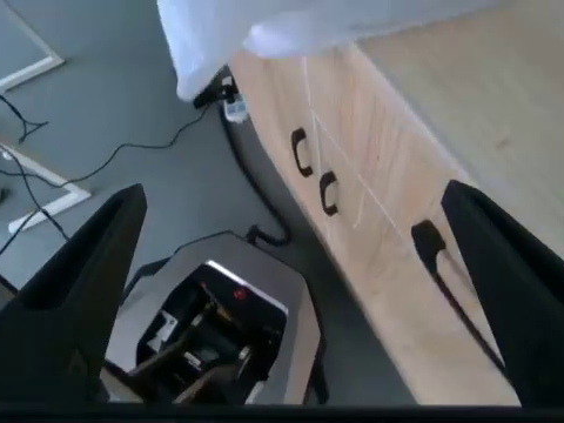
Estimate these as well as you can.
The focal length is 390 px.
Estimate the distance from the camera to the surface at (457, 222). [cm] 11.5
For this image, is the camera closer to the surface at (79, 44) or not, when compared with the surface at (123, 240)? no
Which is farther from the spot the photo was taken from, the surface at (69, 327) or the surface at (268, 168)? surface at (268, 168)
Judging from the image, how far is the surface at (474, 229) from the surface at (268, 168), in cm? 105.0
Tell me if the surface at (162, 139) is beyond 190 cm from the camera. no
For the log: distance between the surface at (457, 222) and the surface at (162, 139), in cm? 121.6
